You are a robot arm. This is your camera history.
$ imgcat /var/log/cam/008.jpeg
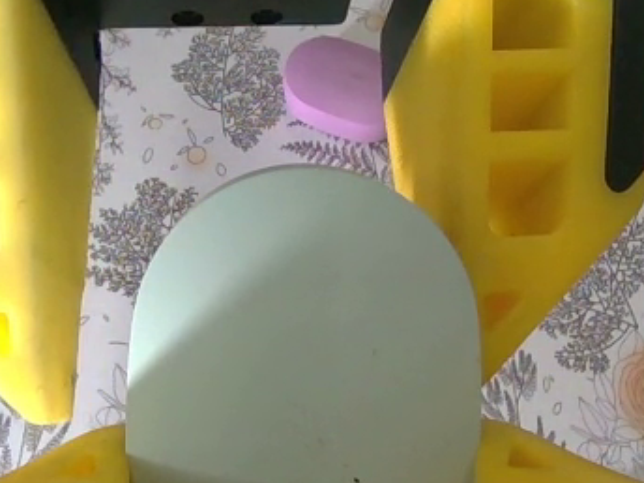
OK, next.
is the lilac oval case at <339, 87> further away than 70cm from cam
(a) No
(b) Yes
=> (a)
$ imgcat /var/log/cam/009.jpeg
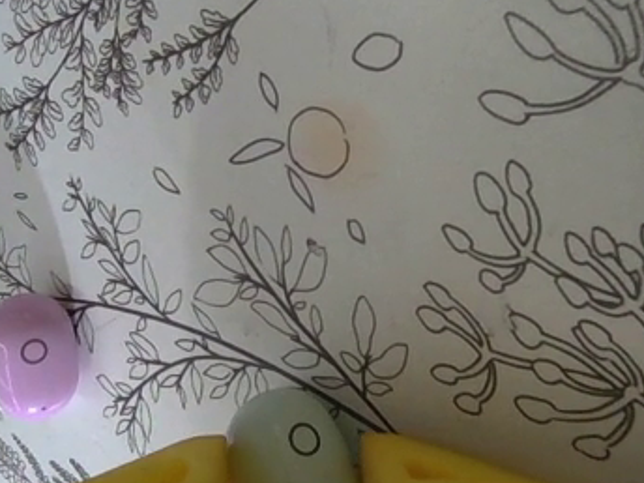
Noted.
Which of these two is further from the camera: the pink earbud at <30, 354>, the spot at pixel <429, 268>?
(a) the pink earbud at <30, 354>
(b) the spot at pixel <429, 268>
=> (a)
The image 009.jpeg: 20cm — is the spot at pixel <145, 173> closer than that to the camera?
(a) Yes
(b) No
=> (a)
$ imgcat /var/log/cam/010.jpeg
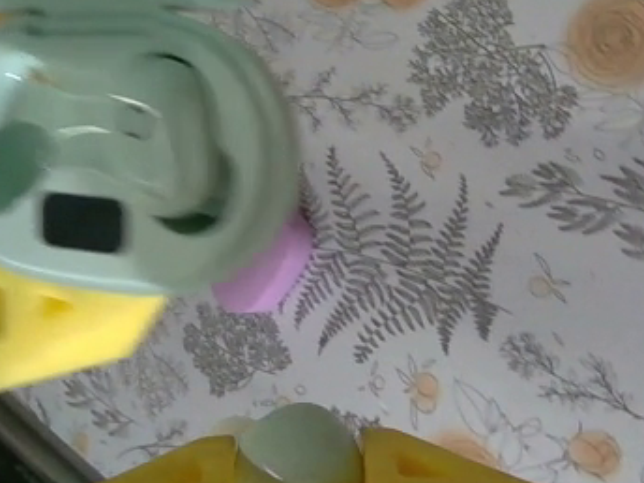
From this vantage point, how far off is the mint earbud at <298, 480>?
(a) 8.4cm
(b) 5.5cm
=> (a)
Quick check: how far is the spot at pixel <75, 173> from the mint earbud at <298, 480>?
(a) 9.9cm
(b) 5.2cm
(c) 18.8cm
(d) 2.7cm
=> (b)
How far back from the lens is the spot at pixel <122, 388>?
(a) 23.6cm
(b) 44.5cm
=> (b)
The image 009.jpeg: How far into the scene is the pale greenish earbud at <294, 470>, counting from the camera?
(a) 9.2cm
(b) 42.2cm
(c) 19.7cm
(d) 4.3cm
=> (a)
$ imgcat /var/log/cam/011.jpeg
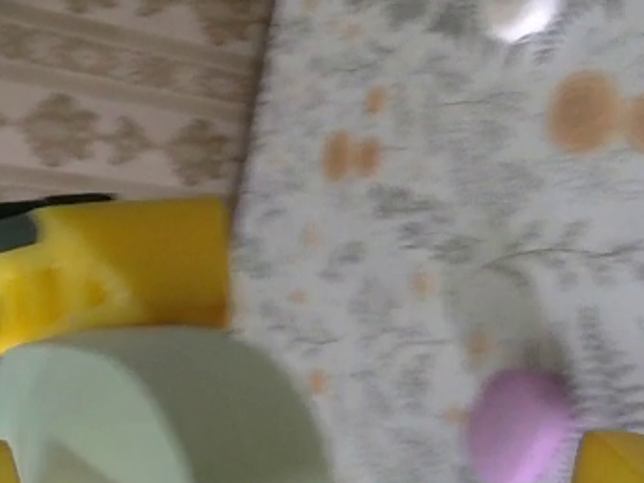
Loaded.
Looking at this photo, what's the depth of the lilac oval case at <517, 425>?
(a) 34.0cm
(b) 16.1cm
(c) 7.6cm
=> (a)
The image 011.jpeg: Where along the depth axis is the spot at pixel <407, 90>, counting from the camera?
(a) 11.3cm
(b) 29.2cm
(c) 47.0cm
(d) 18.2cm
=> (c)
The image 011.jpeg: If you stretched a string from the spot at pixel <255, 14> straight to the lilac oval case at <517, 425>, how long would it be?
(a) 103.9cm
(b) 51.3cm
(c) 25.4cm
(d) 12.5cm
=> (b)
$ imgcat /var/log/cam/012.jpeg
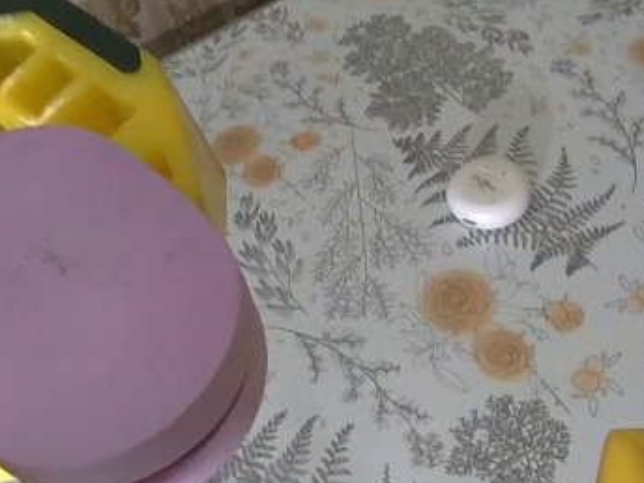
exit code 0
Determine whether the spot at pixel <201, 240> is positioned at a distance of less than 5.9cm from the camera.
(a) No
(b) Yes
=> (a)
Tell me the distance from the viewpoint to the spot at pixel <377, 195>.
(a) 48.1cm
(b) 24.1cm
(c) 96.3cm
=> (a)
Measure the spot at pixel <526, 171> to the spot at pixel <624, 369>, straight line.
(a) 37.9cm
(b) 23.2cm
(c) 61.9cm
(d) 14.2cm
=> (d)
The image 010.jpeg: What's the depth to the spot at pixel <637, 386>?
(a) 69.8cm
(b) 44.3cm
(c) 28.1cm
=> (c)
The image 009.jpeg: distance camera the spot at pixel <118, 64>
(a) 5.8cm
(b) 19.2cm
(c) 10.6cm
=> (c)
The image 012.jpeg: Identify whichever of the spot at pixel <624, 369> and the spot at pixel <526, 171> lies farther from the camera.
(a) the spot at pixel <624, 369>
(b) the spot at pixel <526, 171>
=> (b)
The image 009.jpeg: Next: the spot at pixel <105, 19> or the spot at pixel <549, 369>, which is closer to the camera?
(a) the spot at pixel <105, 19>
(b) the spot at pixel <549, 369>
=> (b)
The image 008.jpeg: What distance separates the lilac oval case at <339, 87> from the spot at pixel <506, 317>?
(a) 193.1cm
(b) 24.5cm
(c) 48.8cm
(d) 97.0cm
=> (b)
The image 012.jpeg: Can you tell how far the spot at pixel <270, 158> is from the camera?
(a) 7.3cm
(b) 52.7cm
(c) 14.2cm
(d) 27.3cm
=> (b)
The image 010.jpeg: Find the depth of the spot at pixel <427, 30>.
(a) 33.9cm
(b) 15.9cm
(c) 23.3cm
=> (a)
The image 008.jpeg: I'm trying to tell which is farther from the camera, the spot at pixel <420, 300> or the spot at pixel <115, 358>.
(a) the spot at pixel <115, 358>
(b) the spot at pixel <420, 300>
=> (a)
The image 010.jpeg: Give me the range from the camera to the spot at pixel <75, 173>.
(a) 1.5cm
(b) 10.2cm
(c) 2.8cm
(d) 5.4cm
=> (b)
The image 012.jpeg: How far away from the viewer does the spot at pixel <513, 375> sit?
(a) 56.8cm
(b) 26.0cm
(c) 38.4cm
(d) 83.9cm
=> (c)
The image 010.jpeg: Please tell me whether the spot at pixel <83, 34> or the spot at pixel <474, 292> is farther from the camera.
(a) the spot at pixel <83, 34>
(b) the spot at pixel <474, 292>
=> (b)
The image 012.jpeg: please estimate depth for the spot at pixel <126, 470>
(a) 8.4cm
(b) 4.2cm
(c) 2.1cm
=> (a)
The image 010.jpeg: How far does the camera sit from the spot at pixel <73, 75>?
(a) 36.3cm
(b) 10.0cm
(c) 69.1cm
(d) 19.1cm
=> (b)
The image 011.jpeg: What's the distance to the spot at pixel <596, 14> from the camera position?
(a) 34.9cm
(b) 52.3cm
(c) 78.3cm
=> (a)
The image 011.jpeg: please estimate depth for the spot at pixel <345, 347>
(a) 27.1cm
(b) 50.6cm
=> (b)
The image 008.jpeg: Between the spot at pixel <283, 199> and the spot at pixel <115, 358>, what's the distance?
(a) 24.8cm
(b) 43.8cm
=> (a)
